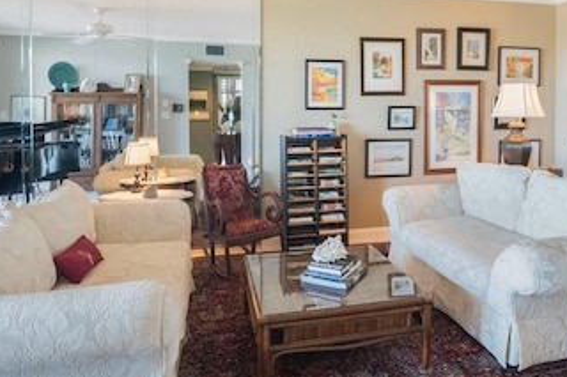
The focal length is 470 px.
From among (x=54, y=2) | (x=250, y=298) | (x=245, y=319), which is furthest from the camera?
(x=54, y=2)

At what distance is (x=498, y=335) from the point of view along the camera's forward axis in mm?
2435

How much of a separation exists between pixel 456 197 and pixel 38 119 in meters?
3.59

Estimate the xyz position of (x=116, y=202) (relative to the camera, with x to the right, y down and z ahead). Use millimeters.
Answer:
(-1117, 64, 3411)

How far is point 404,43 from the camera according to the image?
4.48 meters

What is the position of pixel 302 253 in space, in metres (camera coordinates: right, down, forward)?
(0.14, 0.40, 3.16)

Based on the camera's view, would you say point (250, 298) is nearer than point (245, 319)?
Yes

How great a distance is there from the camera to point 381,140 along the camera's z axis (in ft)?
15.2

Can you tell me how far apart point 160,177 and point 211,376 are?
7.32 ft

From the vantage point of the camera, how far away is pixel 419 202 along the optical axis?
3.47 meters

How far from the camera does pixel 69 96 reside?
14.1ft

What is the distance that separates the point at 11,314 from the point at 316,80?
129 inches

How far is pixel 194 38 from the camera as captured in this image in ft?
14.4

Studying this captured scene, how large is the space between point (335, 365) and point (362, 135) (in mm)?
2561

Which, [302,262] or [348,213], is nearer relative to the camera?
[302,262]

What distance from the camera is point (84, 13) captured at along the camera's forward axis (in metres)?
4.23

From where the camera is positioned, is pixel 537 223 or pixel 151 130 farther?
pixel 151 130

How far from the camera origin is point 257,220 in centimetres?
405

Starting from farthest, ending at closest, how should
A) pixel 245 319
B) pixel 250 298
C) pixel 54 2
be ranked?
pixel 54 2, pixel 245 319, pixel 250 298

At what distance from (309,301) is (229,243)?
1482mm

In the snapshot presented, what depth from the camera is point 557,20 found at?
4.68 metres

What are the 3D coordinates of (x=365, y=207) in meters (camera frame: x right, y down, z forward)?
(0.85, 0.17, 4.74)

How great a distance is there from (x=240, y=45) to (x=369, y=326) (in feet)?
9.83
